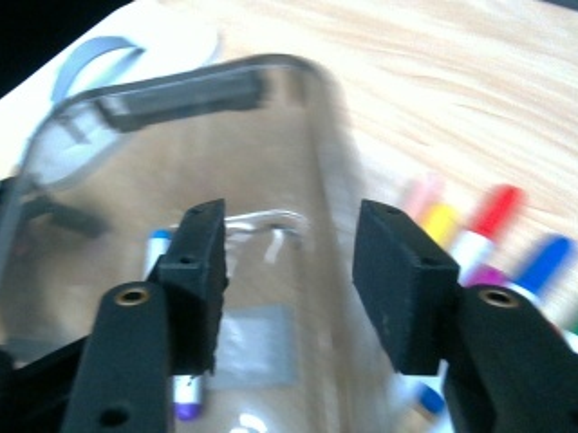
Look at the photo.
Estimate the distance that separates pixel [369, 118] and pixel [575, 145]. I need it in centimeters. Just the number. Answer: 14.5
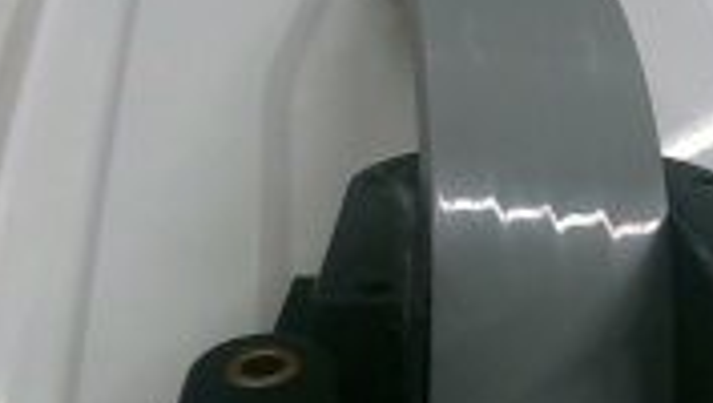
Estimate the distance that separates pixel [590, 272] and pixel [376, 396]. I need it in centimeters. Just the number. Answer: 2.4
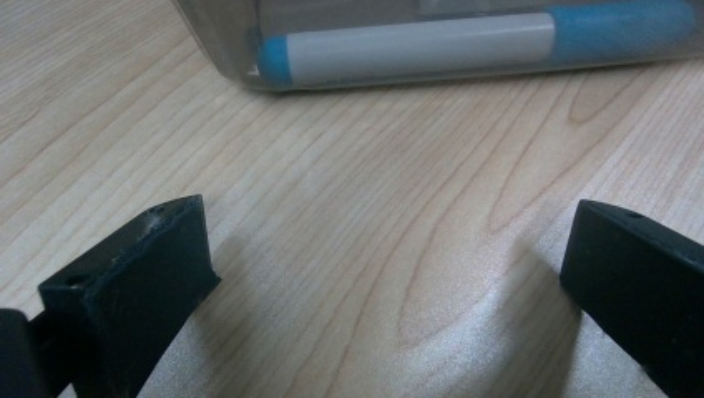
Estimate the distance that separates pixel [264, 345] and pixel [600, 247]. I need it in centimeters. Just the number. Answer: 8.0
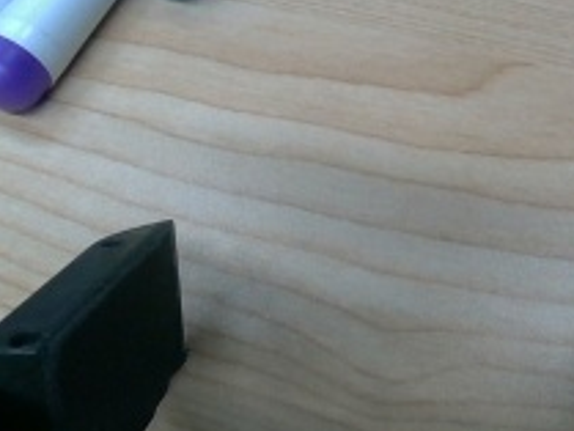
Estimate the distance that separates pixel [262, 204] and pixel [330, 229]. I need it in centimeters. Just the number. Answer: 1.5
